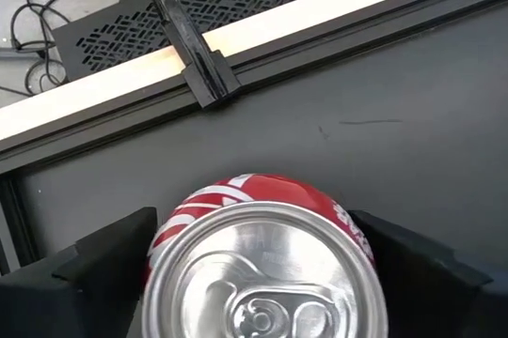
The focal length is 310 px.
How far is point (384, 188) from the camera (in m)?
0.200
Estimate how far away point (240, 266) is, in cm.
8.0
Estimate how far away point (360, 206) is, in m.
0.200
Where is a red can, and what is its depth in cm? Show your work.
Pixel: (264, 253)
Opposite edges: (149, 256), (372, 256)
Span in the image = 372 - 149 = 223 px
Physical span ≈ 5.9 cm
Distance = focal length * physical span / span in the image = 310 * 5.9 / 223 = 8.2 cm
